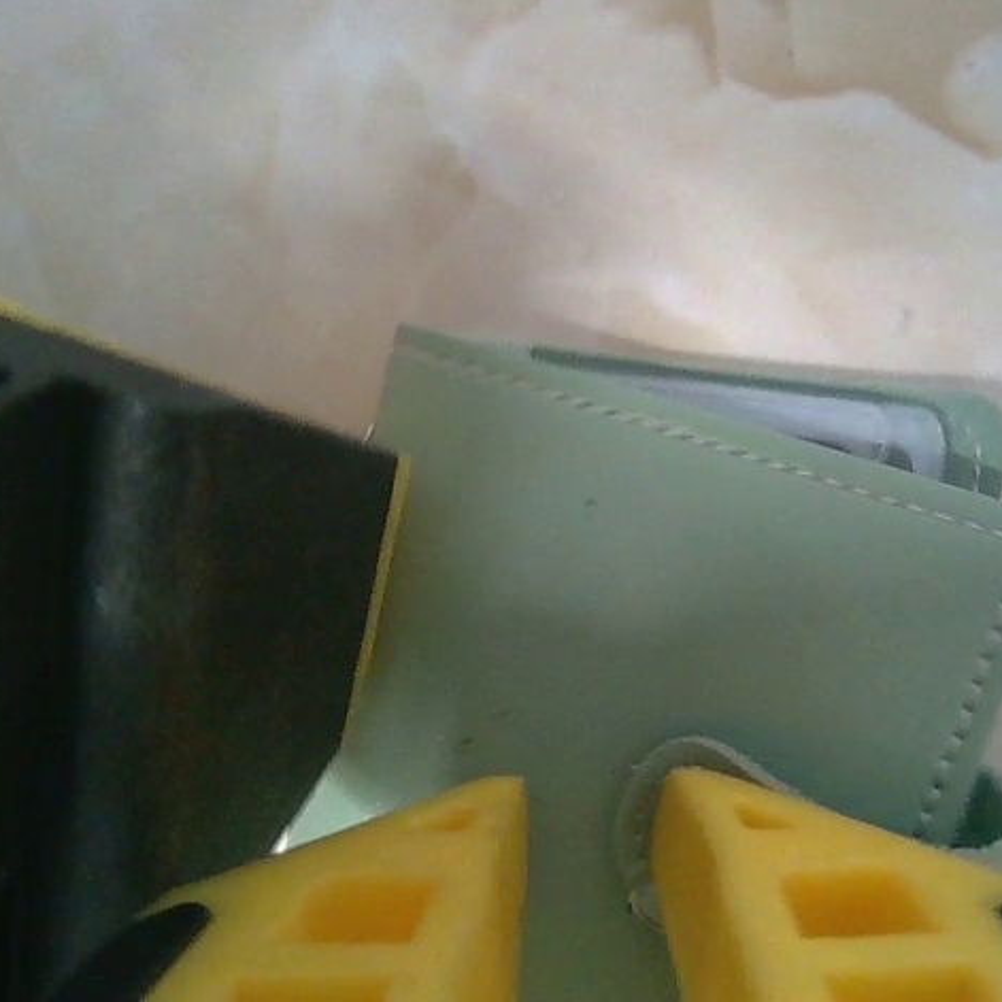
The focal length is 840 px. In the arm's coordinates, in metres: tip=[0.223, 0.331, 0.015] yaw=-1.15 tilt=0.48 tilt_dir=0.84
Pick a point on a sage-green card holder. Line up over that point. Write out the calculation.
Sage-green card holder: at (637, 566)
Where the gripper would land: (603, 816)
Error right in the image ≈ 0.005 m
Error up in the image ≈ 0.028 m
Image right, in the arm's axes = (cos(yaw), sin(yaw)) = (cos(-1.15), sin(-1.15)) = (0.408, -0.913)
Image up, in the arm's axes = (-sin(yaw), cos(yaw)) = (0.913, 0.408)
Move = error right * image right + error up * image up = 0.005 * (0.408, -0.913) + 0.028 * (0.913, 0.408) = (0.028, 0.007) m
Target = tip + move = (0.223, 0.331) + (0.028, 0.007) = (0.251, 0.338) m
Distance to move = sqrt(0.028^2 + 0.007^2) = 0.029 m
Lined up to begin with (within 0.02 m)? 0.029 >= 0.02, so no
